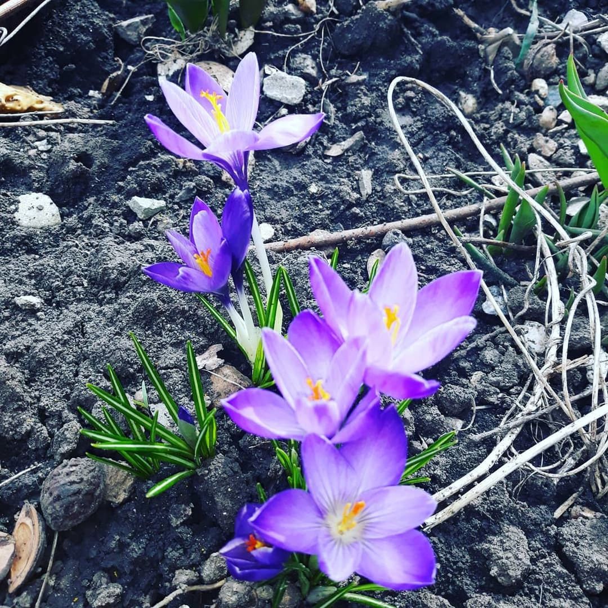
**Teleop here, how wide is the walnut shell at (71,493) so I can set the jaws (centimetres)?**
About 2.7 centimetres.

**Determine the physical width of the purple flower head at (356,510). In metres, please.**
About 0.058 metres.

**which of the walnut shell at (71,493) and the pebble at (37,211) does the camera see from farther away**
The pebble.

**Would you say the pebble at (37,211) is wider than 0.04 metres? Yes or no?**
No.

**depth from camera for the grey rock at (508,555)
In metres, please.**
About 0.422 metres.

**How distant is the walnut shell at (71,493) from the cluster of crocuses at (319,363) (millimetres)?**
About 139 millimetres.

